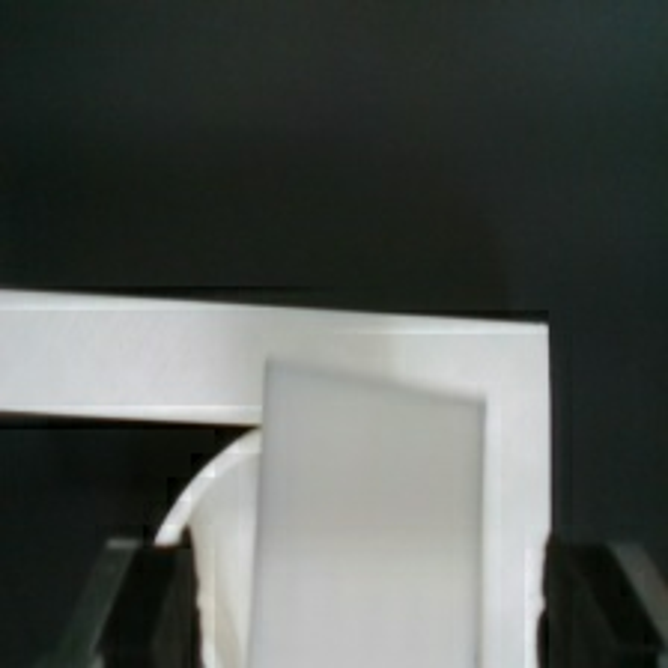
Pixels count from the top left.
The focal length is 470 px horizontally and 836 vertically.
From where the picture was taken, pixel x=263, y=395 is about 0.138 m away.
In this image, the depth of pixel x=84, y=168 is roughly 0.171 m.
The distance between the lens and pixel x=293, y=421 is 0.136 m.
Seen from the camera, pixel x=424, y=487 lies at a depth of 0.135 m.
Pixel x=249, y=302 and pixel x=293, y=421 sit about 0.044 m from each other.
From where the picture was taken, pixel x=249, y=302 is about 0.170 m away.
